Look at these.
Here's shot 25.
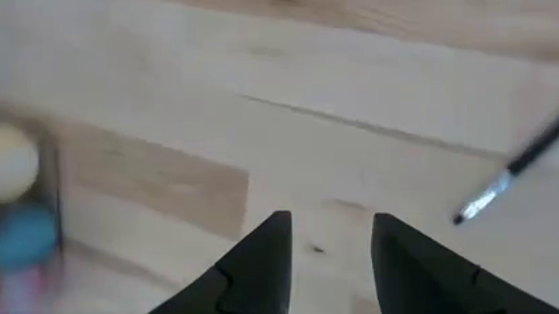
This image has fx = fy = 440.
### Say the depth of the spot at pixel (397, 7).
0.204 m

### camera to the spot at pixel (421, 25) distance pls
0.202 m

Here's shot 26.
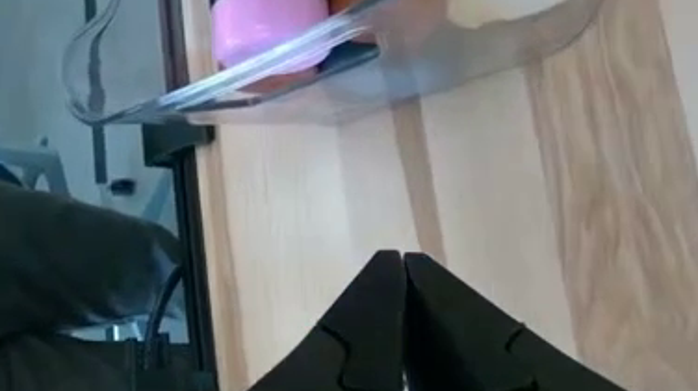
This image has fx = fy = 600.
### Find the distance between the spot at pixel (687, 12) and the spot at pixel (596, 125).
0.043 m

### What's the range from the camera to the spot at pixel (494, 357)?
0.068 m

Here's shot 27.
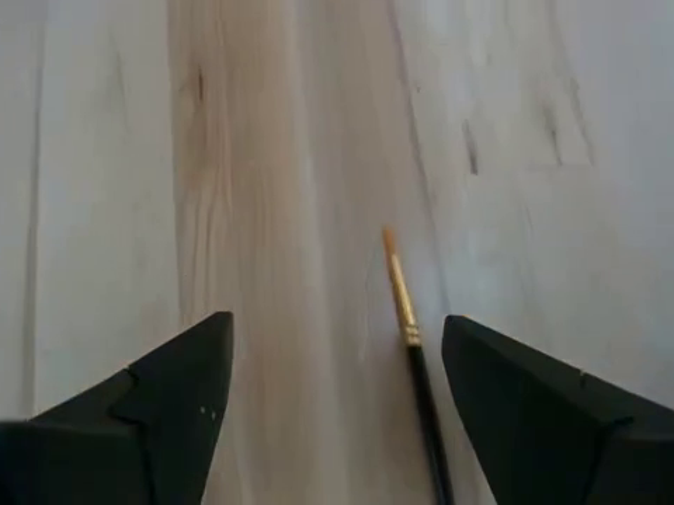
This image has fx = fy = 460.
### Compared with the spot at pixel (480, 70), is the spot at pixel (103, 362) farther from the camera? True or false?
false

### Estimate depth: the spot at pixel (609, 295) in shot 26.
0.196 m

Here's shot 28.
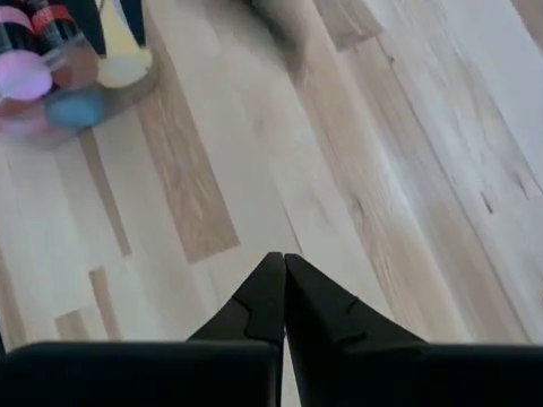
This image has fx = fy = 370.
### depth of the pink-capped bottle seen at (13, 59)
0.225 m

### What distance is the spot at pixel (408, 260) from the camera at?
0.279 m

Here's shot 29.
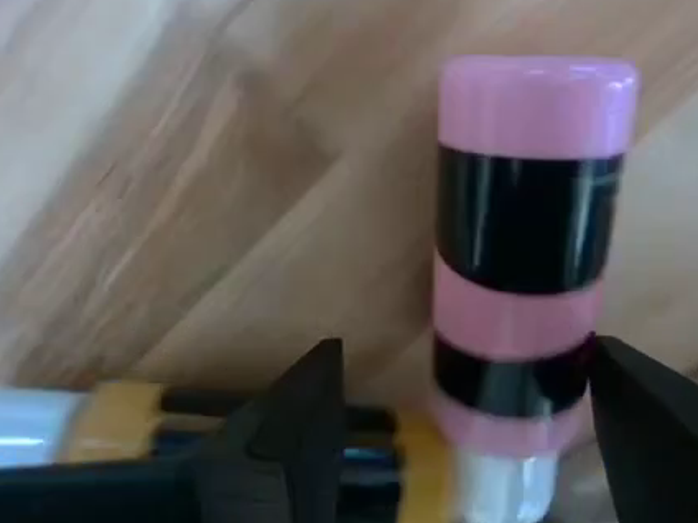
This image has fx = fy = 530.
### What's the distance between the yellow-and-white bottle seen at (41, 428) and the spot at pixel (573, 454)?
0.130 m

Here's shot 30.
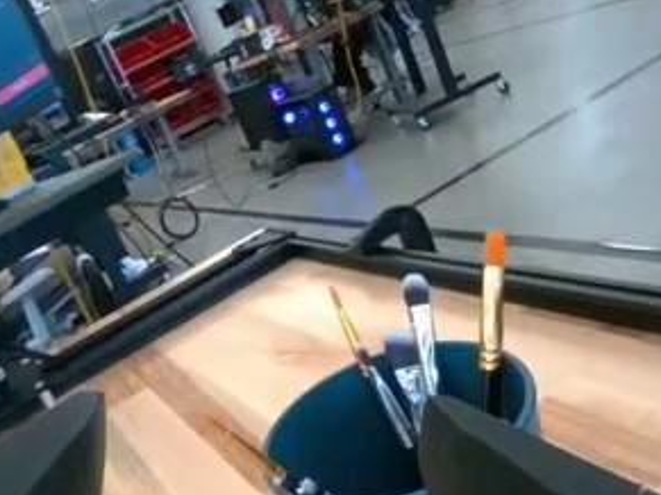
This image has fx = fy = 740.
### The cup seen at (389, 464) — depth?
0.275 m

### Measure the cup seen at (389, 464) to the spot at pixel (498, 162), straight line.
3.727 m

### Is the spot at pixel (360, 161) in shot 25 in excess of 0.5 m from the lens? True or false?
false

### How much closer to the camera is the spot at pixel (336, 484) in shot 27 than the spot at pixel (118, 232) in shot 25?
0.184 m

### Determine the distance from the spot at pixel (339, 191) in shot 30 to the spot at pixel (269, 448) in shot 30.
4.286 m

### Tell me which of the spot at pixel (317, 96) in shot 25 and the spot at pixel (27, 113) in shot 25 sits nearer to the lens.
the spot at pixel (317, 96) in shot 25

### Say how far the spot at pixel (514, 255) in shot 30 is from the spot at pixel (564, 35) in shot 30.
3.445 m

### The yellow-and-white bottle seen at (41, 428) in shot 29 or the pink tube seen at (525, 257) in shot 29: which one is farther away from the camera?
the yellow-and-white bottle

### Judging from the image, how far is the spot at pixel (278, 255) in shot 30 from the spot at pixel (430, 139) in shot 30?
4.089 m

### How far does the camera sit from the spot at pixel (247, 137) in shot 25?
0.251 m

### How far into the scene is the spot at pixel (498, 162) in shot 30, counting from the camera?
3.886 m

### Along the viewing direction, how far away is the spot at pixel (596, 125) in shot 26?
0.198 m

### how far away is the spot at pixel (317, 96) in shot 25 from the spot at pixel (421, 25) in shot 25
0.062 m

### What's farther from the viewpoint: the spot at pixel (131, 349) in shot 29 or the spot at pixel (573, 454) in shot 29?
the spot at pixel (573, 454) in shot 29

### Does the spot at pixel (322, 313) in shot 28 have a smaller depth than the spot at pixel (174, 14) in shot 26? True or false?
true

